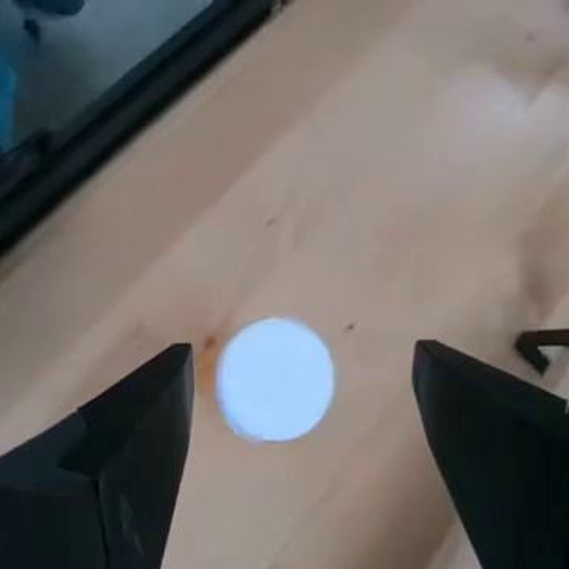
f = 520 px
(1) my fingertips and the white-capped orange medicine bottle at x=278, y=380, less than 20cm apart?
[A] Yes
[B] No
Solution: [A]
